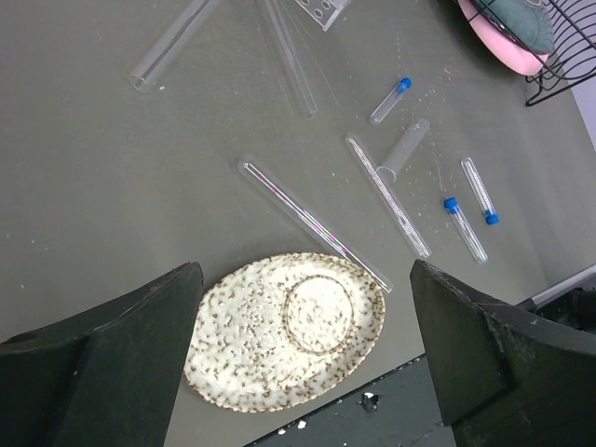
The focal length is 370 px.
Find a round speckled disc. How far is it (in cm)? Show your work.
Pixel: (286, 326)
Edges: (259, 260), (306, 401)
Apparent size = √((306 − 259)² + (401 − 260)²) = 149 px
Physical size ≈ 11.4 cm
Distance = focal length × physical size ÷ apparent size = 370 × 11.4 ÷ 149 = 28.3 cm
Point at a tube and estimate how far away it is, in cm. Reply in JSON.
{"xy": [164, 51], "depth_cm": 30.5}
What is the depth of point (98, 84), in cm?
27.4
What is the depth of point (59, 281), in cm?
23.4
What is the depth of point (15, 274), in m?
0.224
